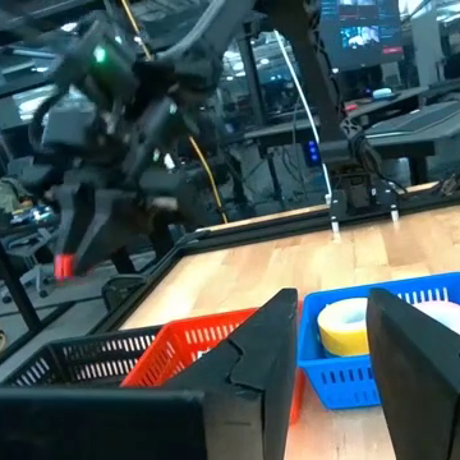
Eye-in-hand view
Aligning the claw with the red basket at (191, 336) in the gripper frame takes 12 centimetres left and 19 centimetres down.
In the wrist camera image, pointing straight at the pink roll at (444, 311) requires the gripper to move down.
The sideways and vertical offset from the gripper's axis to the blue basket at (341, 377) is 3 centimetres right and 15 centimetres down.
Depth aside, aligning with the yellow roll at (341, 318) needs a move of 3 centimetres right and 14 centimetres down.
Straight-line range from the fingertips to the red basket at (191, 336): 35 centimetres.
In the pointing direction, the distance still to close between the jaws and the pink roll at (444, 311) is 20 centimetres.
